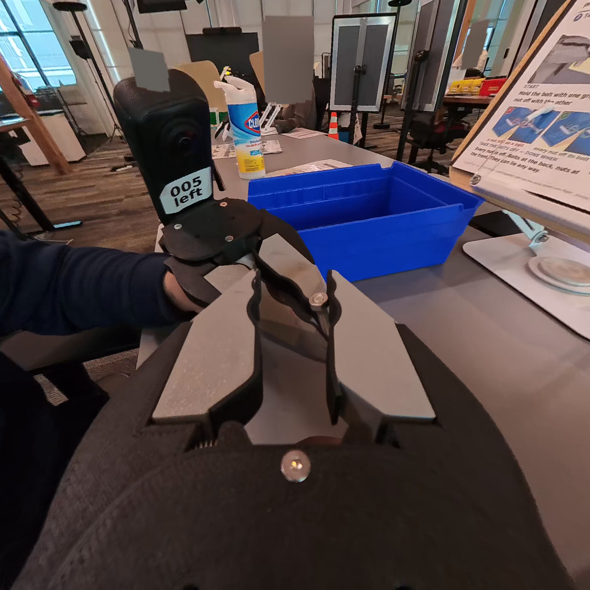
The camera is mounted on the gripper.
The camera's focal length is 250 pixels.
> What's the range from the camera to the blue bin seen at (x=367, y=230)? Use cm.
29.8 cm
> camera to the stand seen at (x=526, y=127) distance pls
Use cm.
29.1 cm
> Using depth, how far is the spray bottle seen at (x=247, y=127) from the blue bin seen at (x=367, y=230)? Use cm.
58.7 cm
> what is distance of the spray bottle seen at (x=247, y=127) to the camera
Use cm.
68.5 cm
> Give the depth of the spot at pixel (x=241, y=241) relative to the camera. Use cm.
18.0 cm
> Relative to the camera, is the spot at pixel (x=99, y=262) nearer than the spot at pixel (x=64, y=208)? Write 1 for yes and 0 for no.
1
